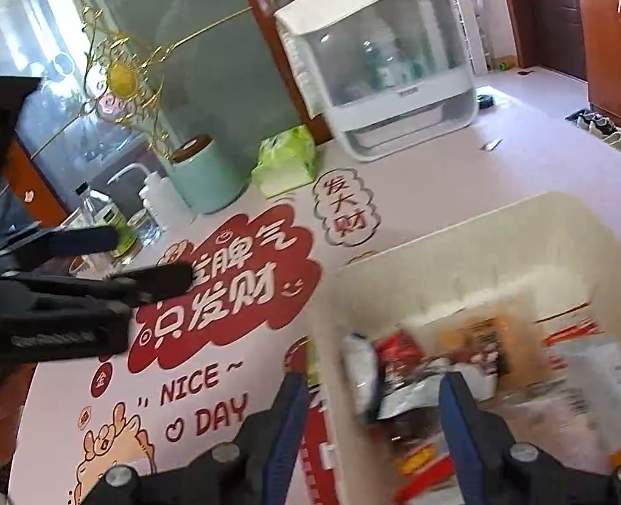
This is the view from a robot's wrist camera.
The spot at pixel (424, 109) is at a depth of 55 centimetres.
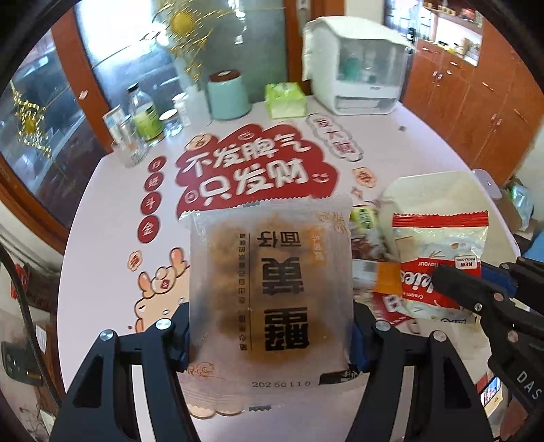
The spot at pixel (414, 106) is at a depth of 148 centimetres.
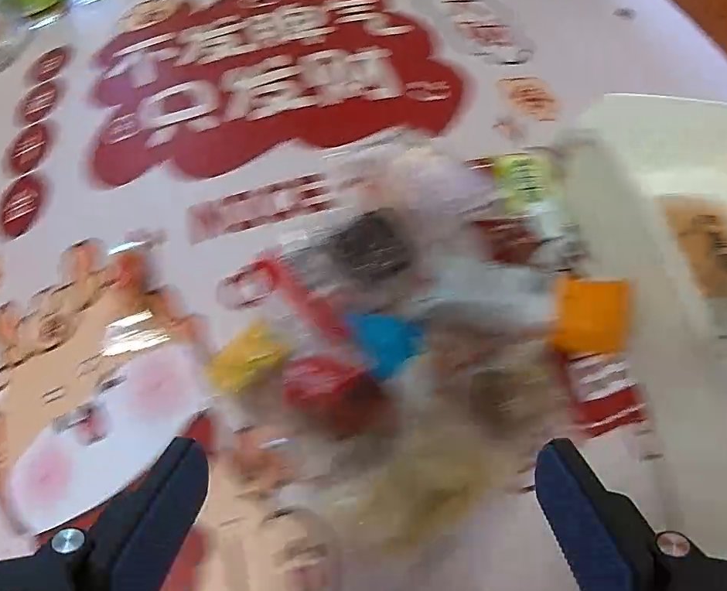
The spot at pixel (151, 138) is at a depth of 34 centimetres.
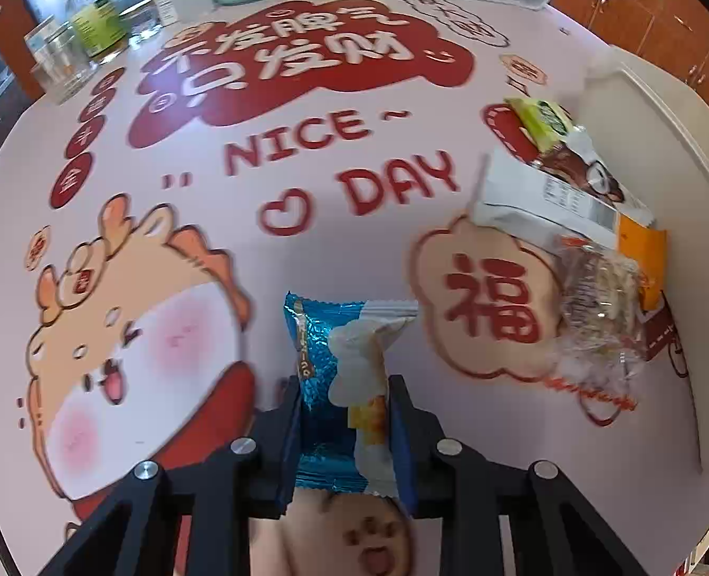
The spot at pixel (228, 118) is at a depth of 20 centimetres.
